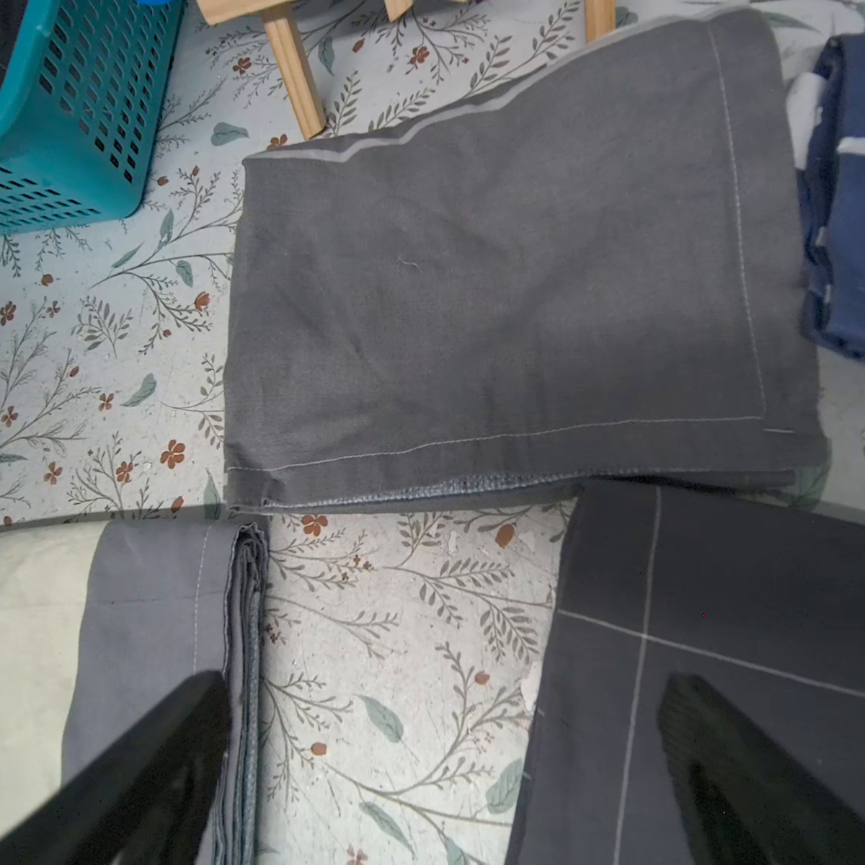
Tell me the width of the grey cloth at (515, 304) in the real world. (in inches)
The width of the grey cloth at (515, 304) is 7.4 inches.
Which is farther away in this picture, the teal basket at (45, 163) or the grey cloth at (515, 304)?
Of the pair the teal basket at (45, 163) and the grey cloth at (515, 304), the one farther out is the teal basket.
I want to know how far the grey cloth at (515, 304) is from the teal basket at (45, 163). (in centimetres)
The segment joining the grey cloth at (515, 304) and the teal basket at (45, 163) has a length of 29.2 centimetres.
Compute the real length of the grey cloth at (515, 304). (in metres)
The longest side of the grey cloth at (515, 304) is approximately 0.279 metres.
